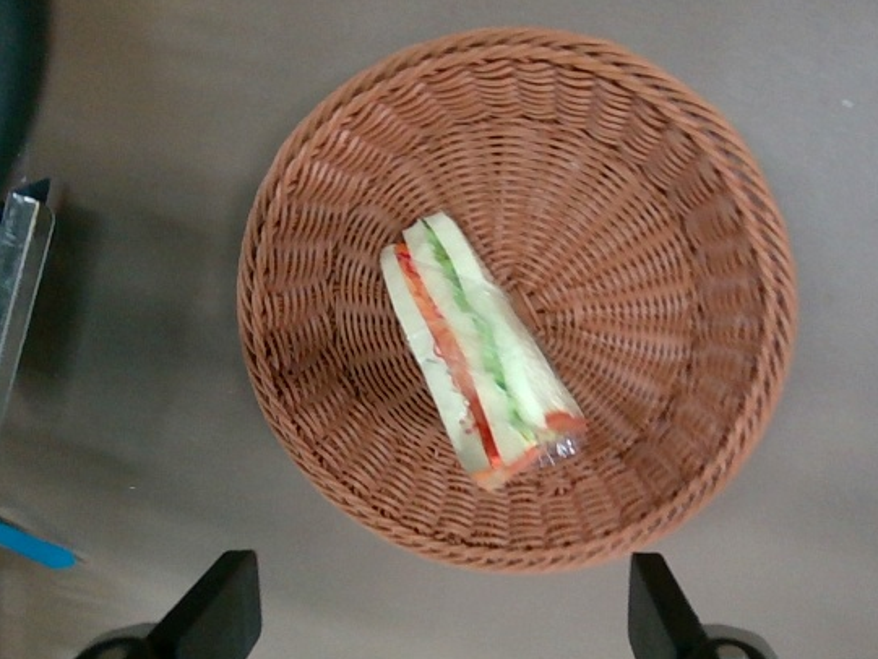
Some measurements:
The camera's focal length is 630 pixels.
(1) To center the gripper on the basket seen at (x=685, y=219), go left or right?
Solution: Right
(2) Work out where to send the fingers, relative to themselves, to reach the sandwich seen at (x=481, y=353). No need to be exact. Don't use digits.
Solution: Right one centimetre / up three centimetres / forward fourteen centimetres
(3) Tell me whether the jaws would still fall short of the basket seen at (x=685, y=219) once pushed 50 centimetres along their axis.
Solution: Nope
